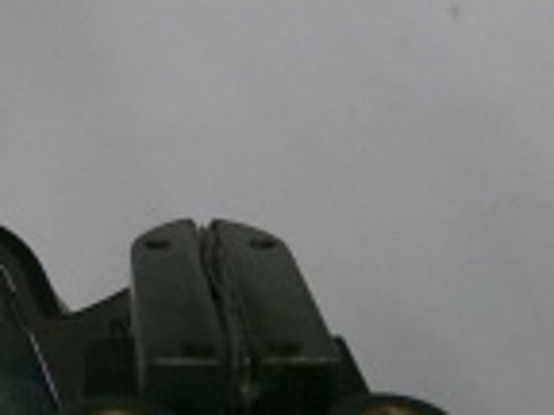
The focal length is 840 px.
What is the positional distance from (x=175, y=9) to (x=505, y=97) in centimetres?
9.6

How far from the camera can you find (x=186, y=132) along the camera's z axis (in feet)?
0.761

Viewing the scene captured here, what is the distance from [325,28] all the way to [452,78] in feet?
0.124

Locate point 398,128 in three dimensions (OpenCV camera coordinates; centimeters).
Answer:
(3.1, -2.1, 23.2)

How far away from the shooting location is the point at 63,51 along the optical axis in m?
0.244

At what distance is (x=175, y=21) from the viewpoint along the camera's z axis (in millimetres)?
248

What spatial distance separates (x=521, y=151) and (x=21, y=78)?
13.9cm

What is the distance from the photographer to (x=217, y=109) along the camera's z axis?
0.771 feet

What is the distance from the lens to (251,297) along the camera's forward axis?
90mm

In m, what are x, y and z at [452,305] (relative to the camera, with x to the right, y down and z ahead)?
(0.041, 0.024, 0.211)

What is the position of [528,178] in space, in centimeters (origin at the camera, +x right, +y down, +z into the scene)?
(6.2, -0.7, 22.6)

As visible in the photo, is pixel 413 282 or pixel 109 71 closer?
pixel 413 282

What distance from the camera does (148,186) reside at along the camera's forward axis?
0.225 m

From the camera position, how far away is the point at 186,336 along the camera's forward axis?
0.269 ft

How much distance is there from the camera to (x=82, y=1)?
25.1 cm

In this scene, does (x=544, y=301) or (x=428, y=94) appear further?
(x=428, y=94)

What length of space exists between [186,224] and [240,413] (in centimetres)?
4.5

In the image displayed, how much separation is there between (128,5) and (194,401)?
0.634ft

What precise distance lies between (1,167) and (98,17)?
0.183 ft

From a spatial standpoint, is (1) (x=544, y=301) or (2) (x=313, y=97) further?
(2) (x=313, y=97)

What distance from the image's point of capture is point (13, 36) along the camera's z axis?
246mm
